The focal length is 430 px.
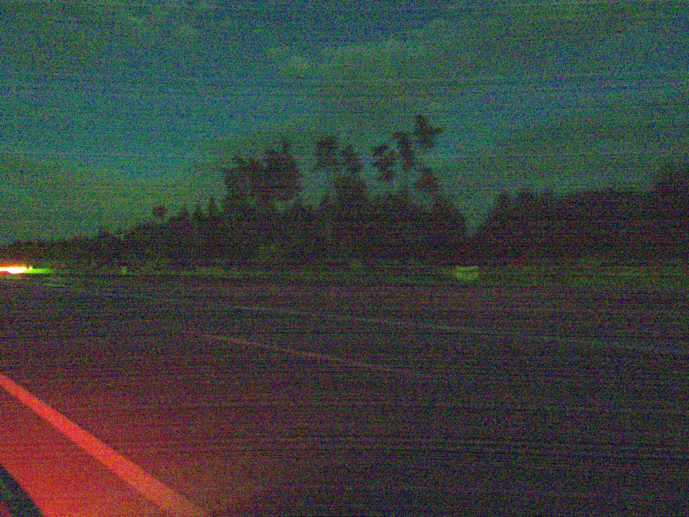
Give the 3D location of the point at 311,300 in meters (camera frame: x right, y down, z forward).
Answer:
(-1.08, 1.29, 13.68)

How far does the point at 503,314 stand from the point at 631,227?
3961 cm

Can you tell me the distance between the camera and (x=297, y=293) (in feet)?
46.4

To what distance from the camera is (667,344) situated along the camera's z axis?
716 centimetres

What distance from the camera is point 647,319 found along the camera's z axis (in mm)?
8063

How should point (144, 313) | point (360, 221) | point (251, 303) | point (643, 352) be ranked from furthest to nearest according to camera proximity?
point (360, 221)
point (251, 303)
point (144, 313)
point (643, 352)

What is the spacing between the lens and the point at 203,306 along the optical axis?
49.1 ft

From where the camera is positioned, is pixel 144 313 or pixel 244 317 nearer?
pixel 244 317

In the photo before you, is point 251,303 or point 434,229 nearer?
point 251,303

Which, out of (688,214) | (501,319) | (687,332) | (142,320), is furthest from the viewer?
(688,214)

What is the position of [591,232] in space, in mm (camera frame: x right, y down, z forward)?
(26125, -2719, 45952)

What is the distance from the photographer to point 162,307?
1466 cm

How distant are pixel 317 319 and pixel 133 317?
5427mm

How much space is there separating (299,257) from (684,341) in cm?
7027

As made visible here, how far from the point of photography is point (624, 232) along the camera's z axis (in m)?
42.4

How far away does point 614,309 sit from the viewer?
8456 mm

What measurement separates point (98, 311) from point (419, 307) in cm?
1046

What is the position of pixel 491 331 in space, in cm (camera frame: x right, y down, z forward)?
(294, 141, 866)

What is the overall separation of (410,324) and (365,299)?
9.08 ft

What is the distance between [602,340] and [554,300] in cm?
162

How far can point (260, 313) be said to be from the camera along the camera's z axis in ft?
40.1

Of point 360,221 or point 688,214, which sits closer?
point 688,214

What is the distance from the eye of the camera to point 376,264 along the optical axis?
66.9 metres
